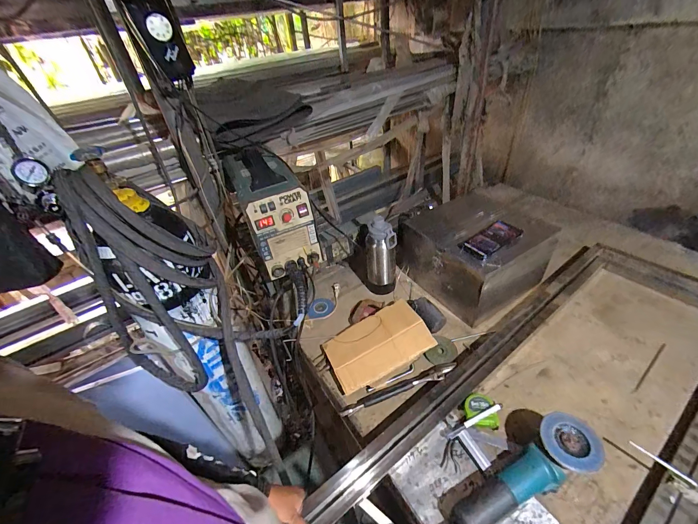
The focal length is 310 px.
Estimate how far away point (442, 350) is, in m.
0.797
